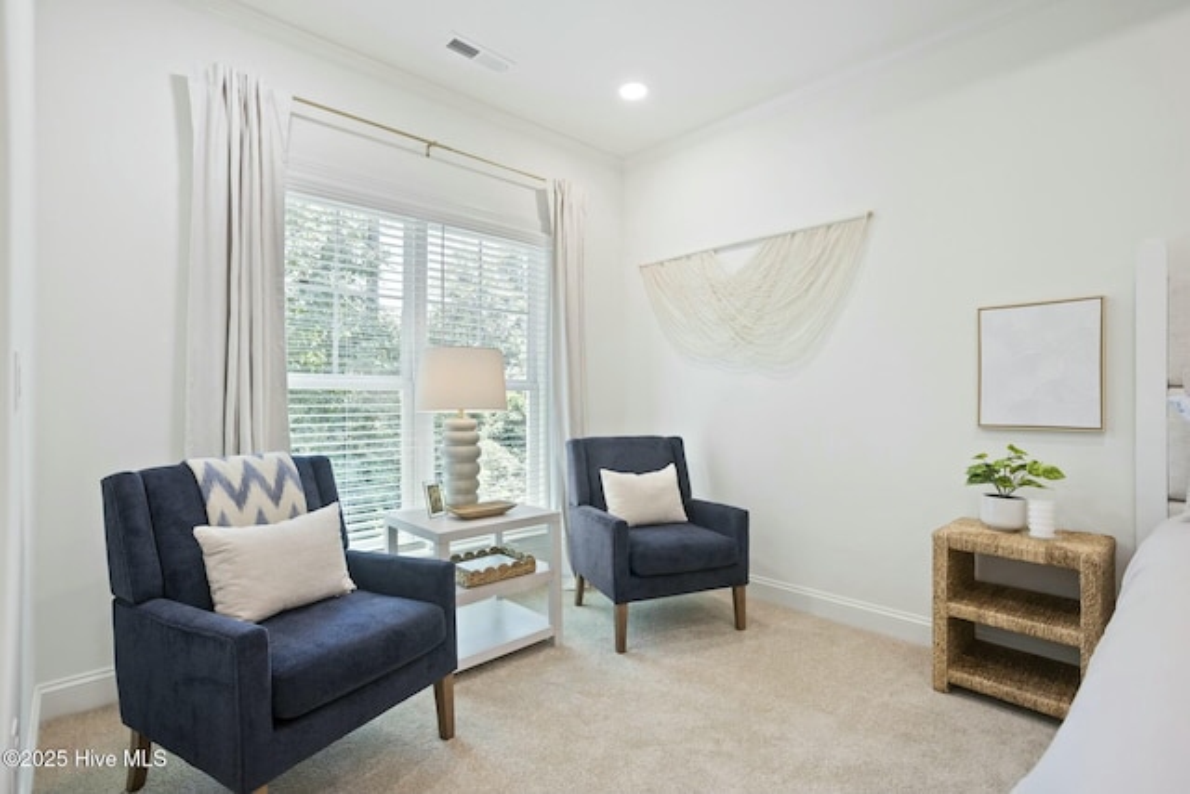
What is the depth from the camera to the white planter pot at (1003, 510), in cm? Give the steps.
Edges: (979, 512), (1027, 512)
Actual size parallel to the image plane ≈ 18.3 cm
Apparent size = 1027 − 979 = 48 px
Focal length ≈ 620 px
Depth = focal length × actual size / apparent size = 620 × 18.3 / 48 = 236.4 cm
